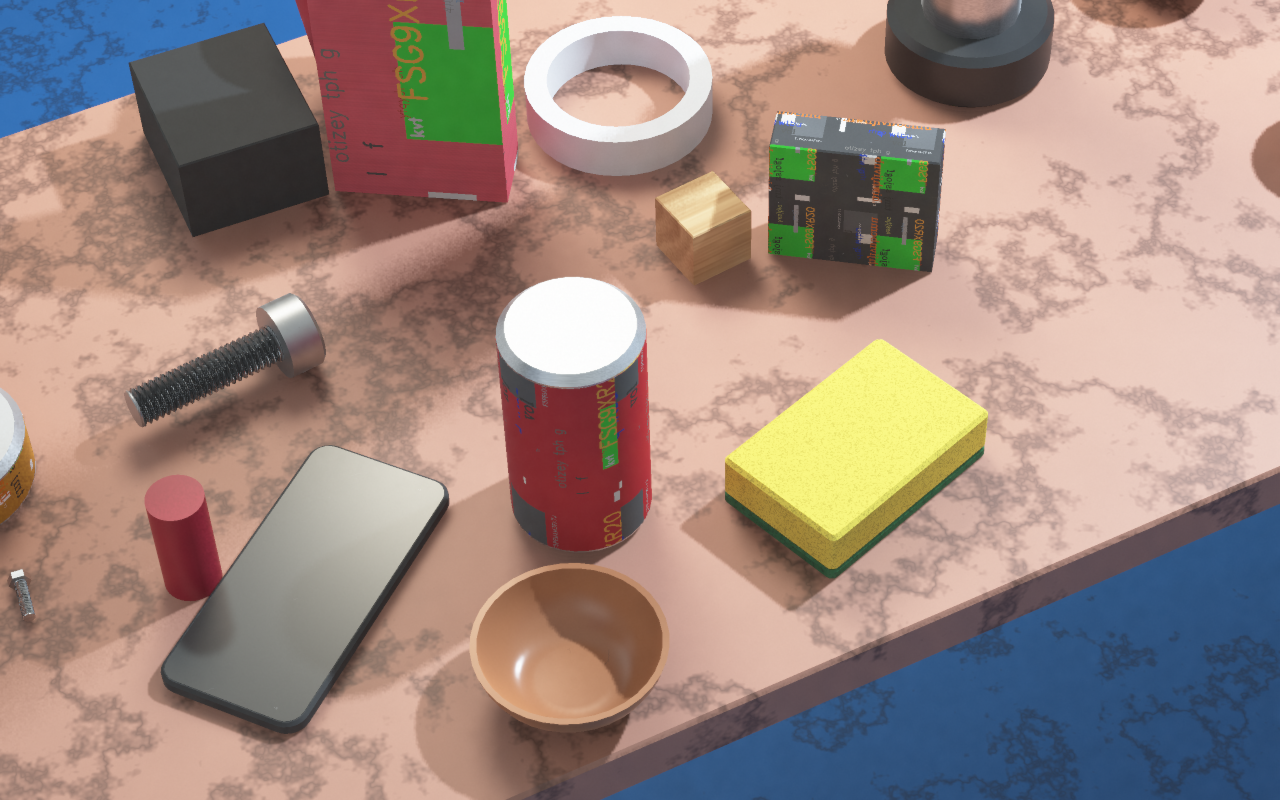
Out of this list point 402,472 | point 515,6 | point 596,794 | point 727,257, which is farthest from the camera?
point 515,6

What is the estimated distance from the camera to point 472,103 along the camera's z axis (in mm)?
1379

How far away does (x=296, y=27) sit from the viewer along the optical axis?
8.051ft

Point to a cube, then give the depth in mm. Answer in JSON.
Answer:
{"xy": [703, 228], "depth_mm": 1364}

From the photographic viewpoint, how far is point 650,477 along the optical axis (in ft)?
4.177

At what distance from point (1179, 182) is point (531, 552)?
0.407m

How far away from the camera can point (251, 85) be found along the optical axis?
141.9cm

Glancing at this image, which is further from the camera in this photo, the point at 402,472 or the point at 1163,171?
the point at 1163,171

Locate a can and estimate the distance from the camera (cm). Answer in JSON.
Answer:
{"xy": [576, 413], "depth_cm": 119.6}

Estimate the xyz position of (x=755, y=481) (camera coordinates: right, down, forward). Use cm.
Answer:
(5.3, 3.7, 126.1)

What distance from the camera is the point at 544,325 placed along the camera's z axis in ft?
3.946

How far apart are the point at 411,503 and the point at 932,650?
25.1 cm

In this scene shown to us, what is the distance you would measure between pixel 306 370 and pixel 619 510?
0.188 m

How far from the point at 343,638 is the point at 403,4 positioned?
0.316 meters

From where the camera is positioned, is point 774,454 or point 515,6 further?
point 515,6

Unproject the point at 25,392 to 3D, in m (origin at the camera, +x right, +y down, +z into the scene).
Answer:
(-0.301, -0.004, 1.349)

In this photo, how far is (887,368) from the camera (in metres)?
1.304

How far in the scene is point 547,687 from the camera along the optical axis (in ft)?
3.998

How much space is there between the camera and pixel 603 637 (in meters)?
1.235
